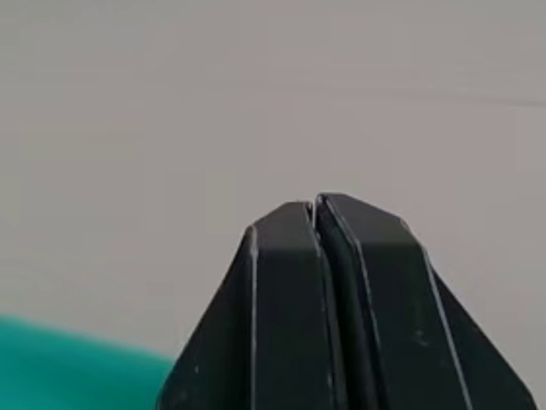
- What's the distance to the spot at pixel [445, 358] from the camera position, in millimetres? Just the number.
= 65
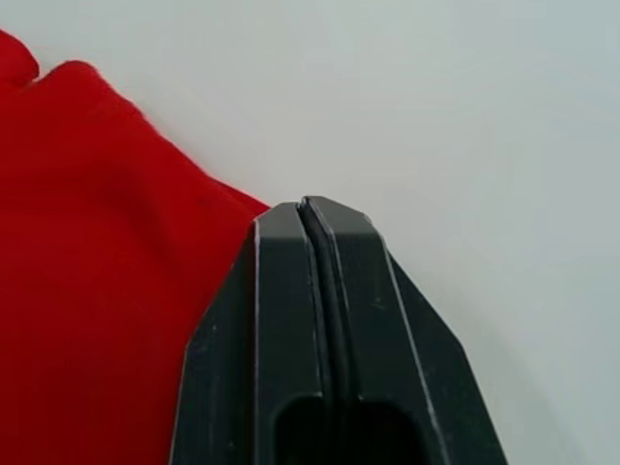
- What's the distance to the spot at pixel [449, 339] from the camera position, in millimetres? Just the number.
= 64
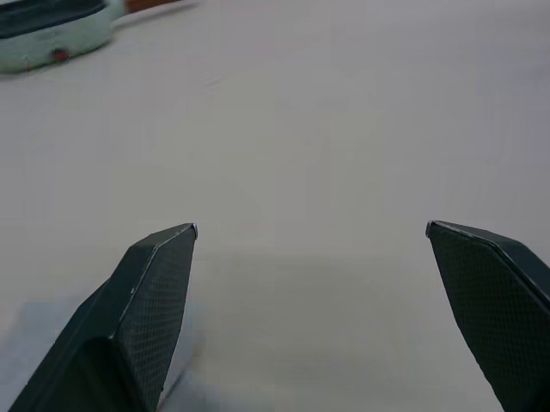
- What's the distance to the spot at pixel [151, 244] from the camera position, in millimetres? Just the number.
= 75
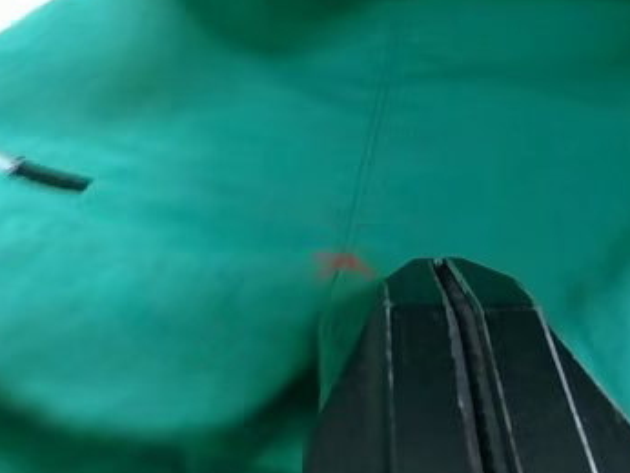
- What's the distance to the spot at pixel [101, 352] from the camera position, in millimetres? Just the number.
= 87
